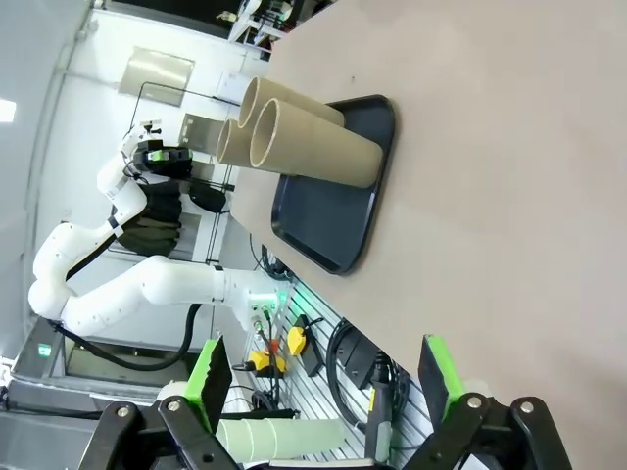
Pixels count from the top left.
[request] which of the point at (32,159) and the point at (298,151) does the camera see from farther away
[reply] The point at (32,159).
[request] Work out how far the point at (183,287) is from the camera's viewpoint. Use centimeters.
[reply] 87 centimetres.
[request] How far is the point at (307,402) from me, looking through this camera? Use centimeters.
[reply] 81 centimetres.
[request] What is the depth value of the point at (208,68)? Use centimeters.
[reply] 380 centimetres.
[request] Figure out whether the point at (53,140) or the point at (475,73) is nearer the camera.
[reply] The point at (475,73).
